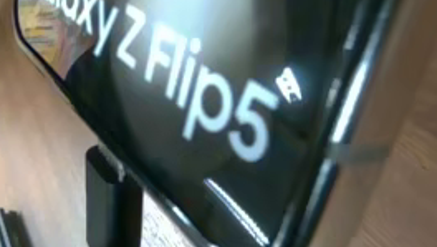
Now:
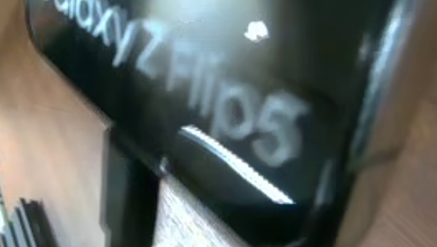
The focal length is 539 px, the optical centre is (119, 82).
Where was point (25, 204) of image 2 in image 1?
[4, 215]
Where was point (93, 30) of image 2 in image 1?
moved
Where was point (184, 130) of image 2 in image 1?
moved
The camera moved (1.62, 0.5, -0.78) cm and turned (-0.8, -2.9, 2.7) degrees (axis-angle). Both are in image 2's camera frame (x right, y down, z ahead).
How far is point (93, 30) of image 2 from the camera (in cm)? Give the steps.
In image 1: it moved, so can't triangulate
Depth: about 7.7 cm
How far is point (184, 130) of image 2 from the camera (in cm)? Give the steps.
In image 1: it moved, so can't triangulate
Depth: about 5.9 cm
